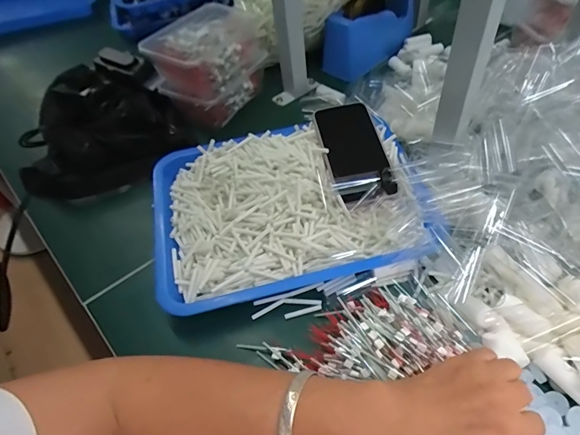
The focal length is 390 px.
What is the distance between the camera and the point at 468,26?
1.212ft

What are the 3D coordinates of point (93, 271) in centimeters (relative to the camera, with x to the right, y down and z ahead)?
(-24.3, 6.9, 50.4)

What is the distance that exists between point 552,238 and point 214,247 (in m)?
0.371

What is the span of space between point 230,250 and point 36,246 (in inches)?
44.54

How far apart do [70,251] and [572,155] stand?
0.616m

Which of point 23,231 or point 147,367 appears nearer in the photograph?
point 147,367

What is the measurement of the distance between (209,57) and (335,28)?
227 millimetres

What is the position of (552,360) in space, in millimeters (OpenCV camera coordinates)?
(237, 129, 326)

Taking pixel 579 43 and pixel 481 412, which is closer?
pixel 481 412

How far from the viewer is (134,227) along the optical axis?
1.736ft

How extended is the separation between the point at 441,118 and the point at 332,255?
8.03 inches

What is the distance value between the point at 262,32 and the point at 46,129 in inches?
13.42

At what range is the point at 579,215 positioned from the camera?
407 millimetres

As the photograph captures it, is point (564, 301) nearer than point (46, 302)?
Yes

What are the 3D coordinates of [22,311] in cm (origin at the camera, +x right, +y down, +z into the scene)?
(-90.6, 32.4, 139.0)

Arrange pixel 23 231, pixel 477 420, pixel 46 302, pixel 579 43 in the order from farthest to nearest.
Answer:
1. pixel 46 302
2. pixel 23 231
3. pixel 579 43
4. pixel 477 420

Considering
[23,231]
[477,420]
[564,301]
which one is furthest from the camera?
[23,231]

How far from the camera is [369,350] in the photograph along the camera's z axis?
34.9 cm

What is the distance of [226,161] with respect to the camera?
0.505m

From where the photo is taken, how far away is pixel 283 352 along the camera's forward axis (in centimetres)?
37.8

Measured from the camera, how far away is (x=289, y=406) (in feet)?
0.859

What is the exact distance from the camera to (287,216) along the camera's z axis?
45.6 centimetres

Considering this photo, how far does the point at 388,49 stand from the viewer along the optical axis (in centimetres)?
72.1
